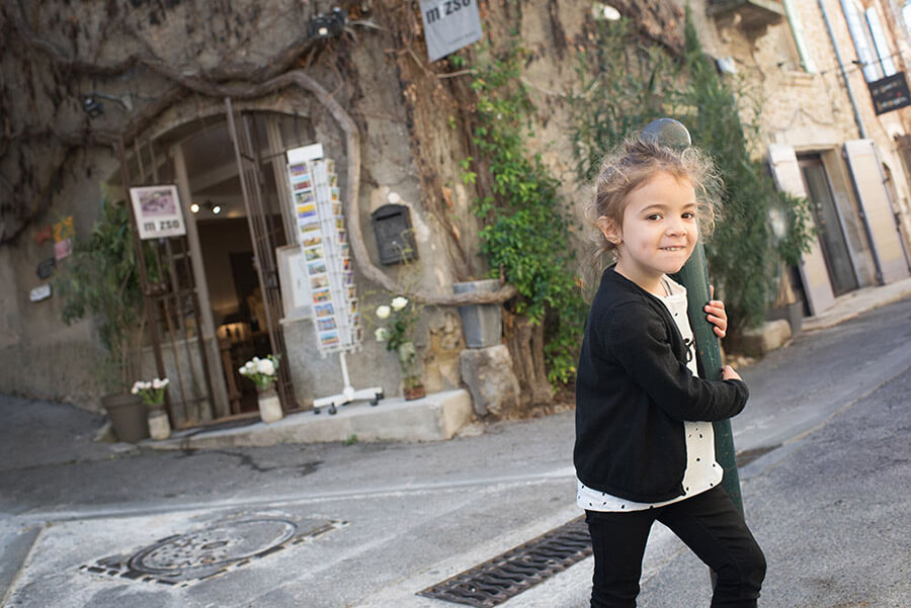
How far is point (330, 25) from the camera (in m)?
7.08
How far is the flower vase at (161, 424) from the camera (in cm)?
789.1
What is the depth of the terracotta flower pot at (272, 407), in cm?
750.8
